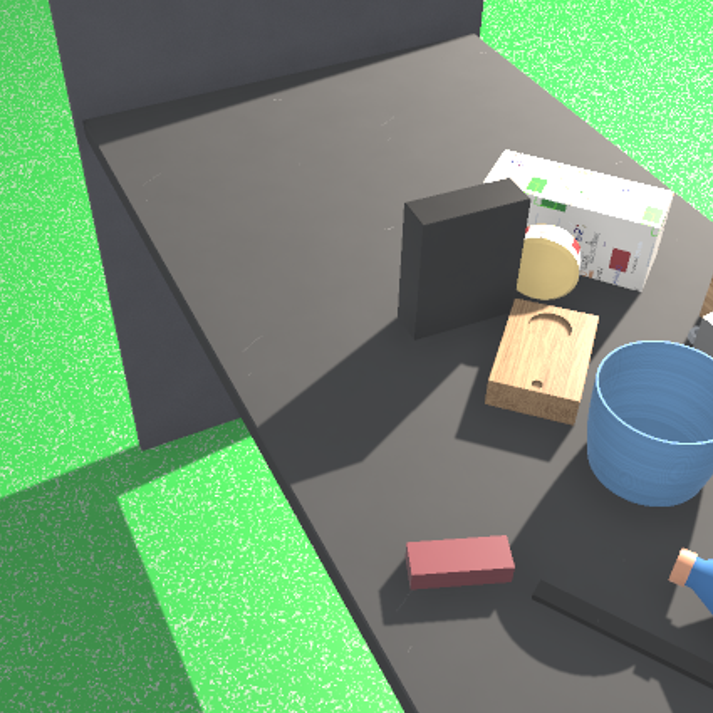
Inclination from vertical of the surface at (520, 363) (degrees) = 90°
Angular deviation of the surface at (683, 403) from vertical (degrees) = 7°
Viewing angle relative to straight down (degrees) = 46°
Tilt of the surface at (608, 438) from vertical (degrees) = 3°
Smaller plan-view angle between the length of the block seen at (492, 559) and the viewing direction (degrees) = 83°
